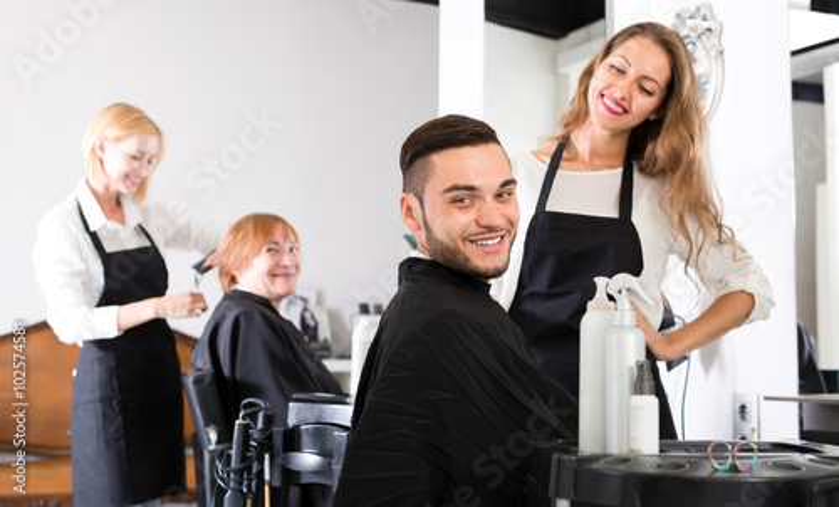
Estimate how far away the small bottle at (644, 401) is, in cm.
107.6
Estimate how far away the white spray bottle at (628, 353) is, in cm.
110.8
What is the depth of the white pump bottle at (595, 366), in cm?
115.1
